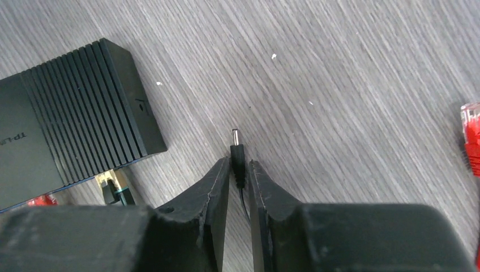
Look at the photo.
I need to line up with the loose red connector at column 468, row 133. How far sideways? 13.3cm to the right.
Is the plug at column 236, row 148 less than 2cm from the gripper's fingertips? Yes.
